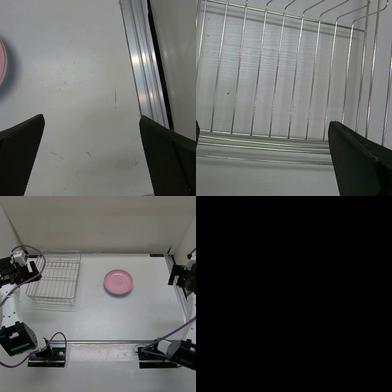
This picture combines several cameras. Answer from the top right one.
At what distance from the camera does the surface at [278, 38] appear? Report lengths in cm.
39.4 cm
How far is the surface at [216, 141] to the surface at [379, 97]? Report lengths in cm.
30.3 cm
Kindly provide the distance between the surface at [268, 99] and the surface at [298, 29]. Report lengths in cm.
13.1 cm
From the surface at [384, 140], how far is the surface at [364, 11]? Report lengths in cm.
24.0 cm
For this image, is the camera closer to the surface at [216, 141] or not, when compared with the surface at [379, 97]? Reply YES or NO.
YES
